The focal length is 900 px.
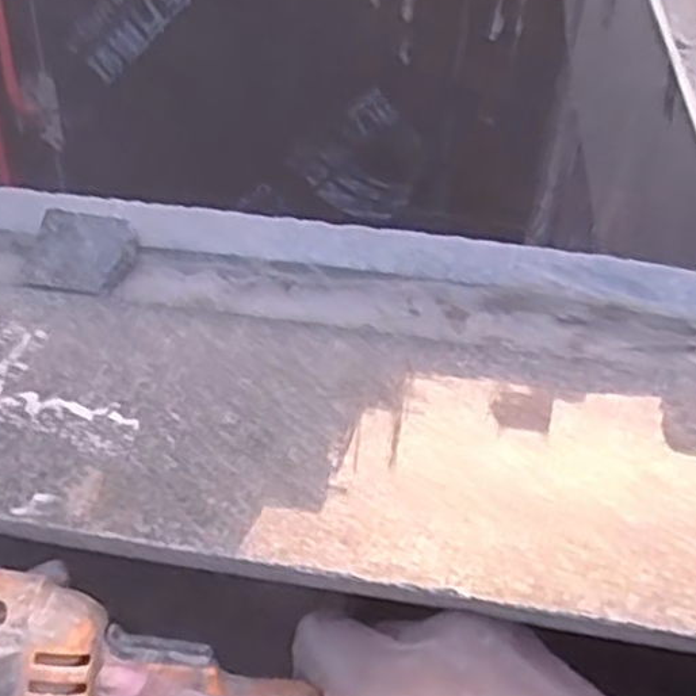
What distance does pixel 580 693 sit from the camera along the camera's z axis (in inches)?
11.65

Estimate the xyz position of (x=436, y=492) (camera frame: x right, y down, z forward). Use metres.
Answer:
(0.033, 0.054, 0.342)

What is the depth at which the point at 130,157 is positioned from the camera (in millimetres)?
1881

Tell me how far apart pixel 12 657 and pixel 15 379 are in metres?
0.148

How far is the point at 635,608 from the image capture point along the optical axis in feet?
0.953

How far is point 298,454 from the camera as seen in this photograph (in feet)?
1.174

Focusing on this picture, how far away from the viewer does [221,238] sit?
1.687ft

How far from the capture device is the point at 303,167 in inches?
73.04

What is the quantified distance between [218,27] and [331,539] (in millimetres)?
1490

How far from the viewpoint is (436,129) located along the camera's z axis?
5.671 feet

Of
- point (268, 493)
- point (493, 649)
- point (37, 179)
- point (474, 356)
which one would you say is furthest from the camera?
point (37, 179)

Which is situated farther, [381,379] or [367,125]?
[367,125]

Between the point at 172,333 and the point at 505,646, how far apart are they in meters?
0.231

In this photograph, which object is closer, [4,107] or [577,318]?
[577,318]

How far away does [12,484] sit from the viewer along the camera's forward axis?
1.050ft

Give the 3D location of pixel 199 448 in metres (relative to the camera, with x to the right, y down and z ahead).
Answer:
(-0.058, 0.039, 0.353)

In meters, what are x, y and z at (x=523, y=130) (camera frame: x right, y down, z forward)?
(0.327, -0.406, 1.688)

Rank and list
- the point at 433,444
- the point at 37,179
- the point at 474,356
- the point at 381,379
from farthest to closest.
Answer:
the point at 37,179 > the point at 474,356 > the point at 381,379 > the point at 433,444

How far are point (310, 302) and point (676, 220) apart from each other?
12.45 inches

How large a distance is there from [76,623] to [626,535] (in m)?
0.191

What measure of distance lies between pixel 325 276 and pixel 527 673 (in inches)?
10.64

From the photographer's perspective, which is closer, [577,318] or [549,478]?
[549,478]

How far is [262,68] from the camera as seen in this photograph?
5.501 feet
